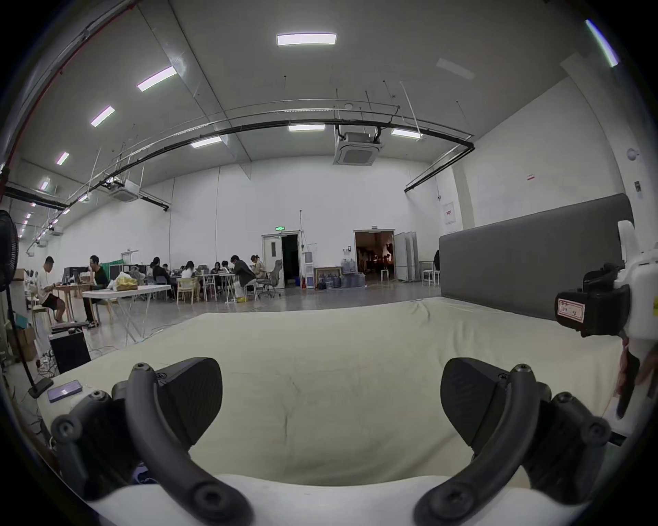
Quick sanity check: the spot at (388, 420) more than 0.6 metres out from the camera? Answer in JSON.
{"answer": false}
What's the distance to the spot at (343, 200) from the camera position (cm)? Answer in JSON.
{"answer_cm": 735.9}
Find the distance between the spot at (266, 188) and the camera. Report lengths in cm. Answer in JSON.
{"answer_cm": 706.7}
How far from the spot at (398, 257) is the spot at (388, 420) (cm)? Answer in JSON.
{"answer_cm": 733.7}
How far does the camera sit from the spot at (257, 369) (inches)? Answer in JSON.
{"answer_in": 21.8}
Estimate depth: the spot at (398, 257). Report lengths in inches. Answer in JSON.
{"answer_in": 282.2}
